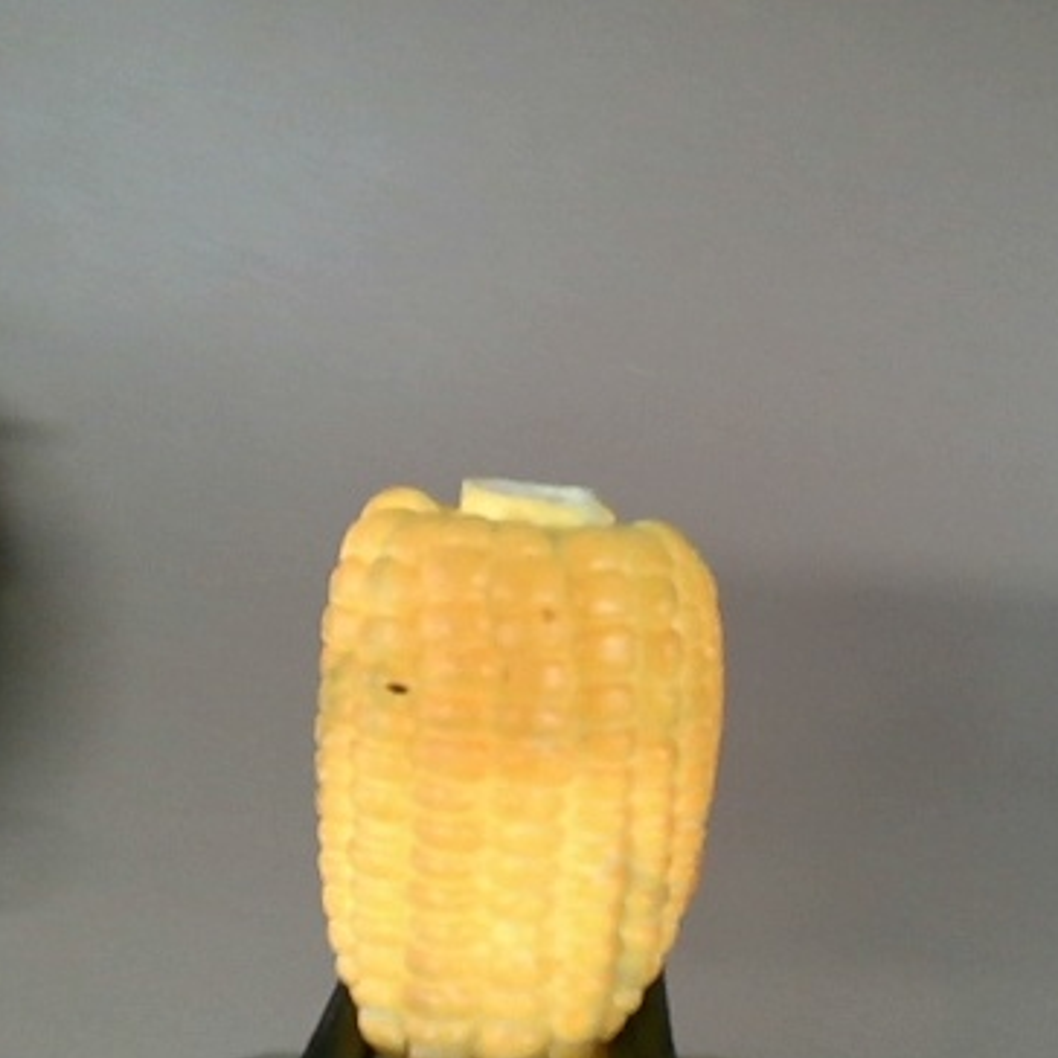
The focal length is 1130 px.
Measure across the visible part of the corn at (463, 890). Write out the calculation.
Actual size: about 4.3 cm
Opposite edges: (324, 890), (690, 890)
Apparent size = 690 - 324 = 366 px
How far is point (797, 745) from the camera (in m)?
0.513
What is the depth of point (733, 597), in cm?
49.9
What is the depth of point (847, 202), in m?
0.463
